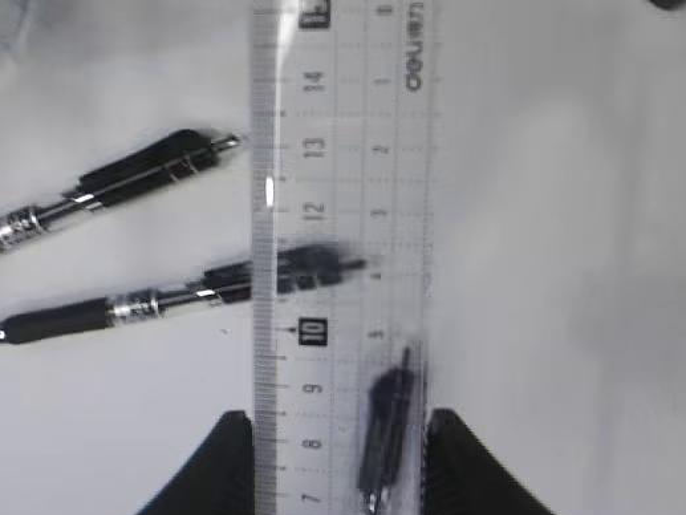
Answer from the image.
jaw tips to the black pen located at (186, 153) forward along the gripper's axis: 12.5 cm
the black pen located at (186, 153) up/down from approach axis (gripper frame): 2.4 cm up
the black pen located at (186, 153) left or right of hand: left
